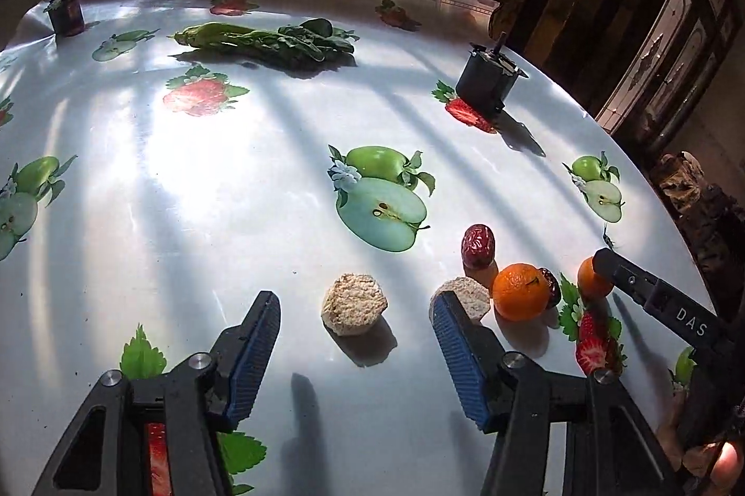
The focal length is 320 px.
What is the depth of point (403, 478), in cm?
10.5
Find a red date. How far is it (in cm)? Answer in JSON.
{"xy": [479, 240], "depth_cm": 17.8}
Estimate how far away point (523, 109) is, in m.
0.361
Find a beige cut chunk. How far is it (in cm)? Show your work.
Position in the image: (353, 302)
Endpoints: (331, 330), (374, 279)
Size in pixels = √((374 − 331)² + (330 − 279)²) = 67 px
True size ≈ 3.1 cm
Depth = focal length × true size ÷ size in pixels = 320 × 3.1 ÷ 67 = 14.8 cm
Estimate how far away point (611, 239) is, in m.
0.242
